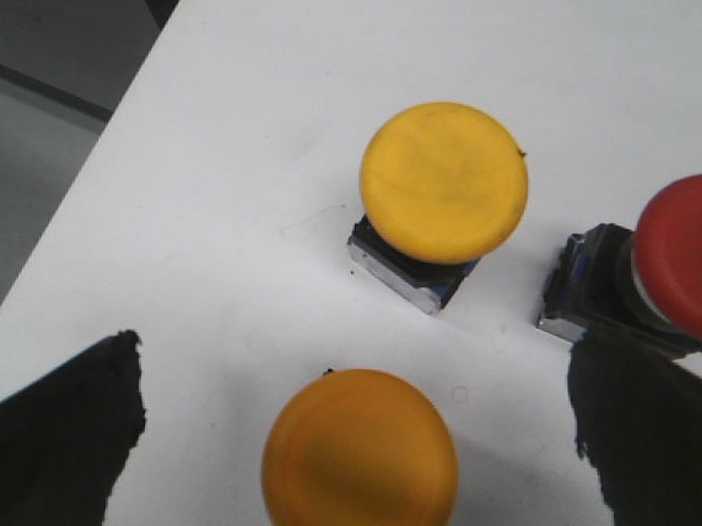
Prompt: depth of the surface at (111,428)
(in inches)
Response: 3.6 inches

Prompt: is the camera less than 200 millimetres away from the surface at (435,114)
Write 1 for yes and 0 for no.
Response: 1

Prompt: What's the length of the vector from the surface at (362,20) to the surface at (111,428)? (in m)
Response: 0.184 metres

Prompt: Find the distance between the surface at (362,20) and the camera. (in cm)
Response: 22.6 centimetres

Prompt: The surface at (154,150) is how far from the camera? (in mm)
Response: 215 millimetres

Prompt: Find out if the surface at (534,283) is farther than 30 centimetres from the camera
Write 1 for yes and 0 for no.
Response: 0

